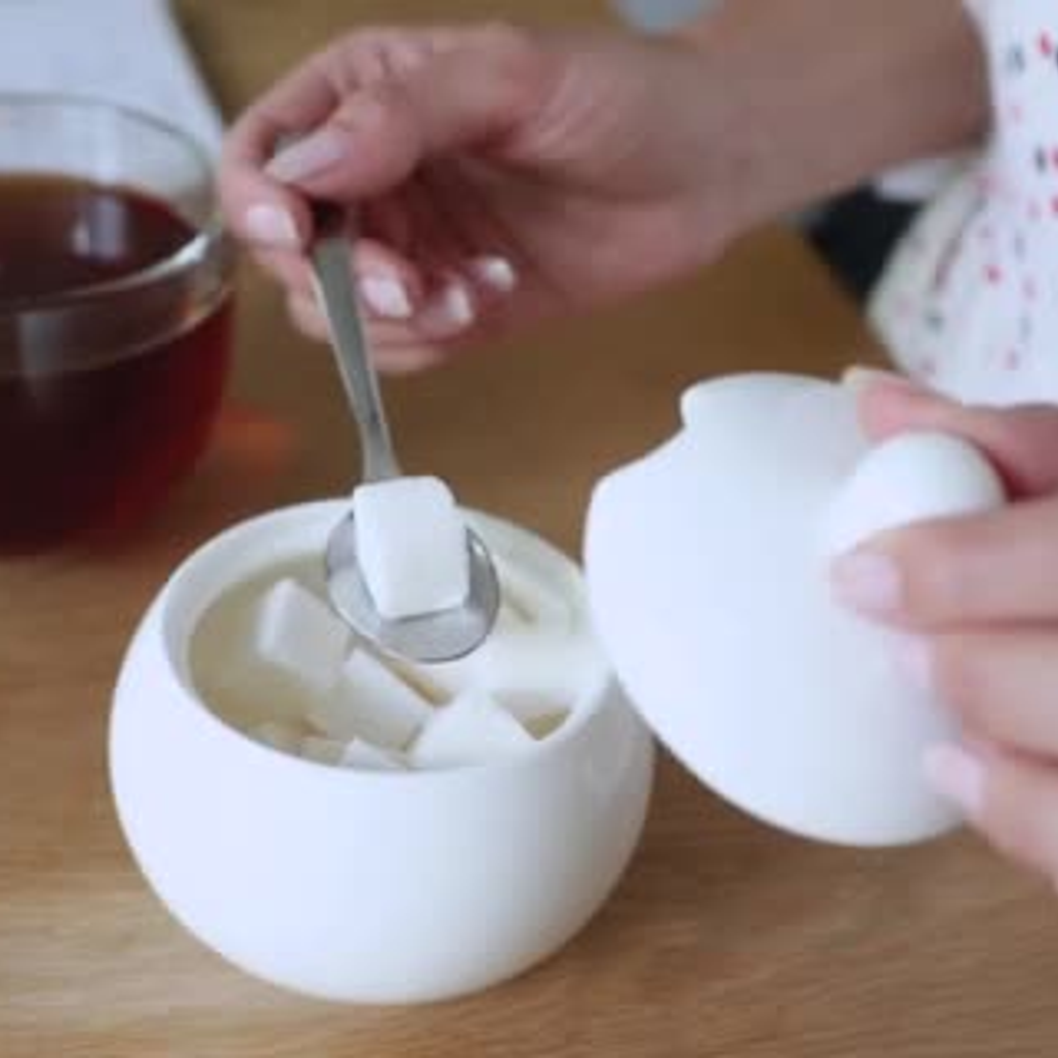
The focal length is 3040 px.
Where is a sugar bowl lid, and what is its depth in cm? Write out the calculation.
Position in the image: (775, 606)
Edges: (729, 378), (828, 841)
Apparent size = sqrt((828 - 729)^2 + (841 - 378)^2) = 473 px
Actual size: about 7.7 cm
Distance from the camera = focal length * actual size / apparent size = 3040 * 7.7 / 473 = 49.5 cm
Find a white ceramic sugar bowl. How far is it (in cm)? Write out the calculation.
Position in the image: (362, 828)
Edges: (110, 735), (606, 887)
Apparent size = sqrt((606 - 110)^2 + (887 - 735)^2) = 519 px
Actual size: about 9.4 cm
Distance from the camera = focal length * actual size / apparent size = 3040 * 9.4 / 519 = 55.1 cm
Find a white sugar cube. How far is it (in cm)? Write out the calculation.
Position in the image: (411, 547)
Edges: (395, 481), (428, 613)
Apparent size = sqrt((428 - 395)^2 + (613 - 481)^2) = 136 px
Actual size: about 2.6 cm
Distance from the camera = focal length * actual size / apparent size = 3040 * 2.6 / 136 = 58.1 cm
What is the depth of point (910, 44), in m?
0.770
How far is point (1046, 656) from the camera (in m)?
0.475
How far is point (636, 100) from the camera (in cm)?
72.5
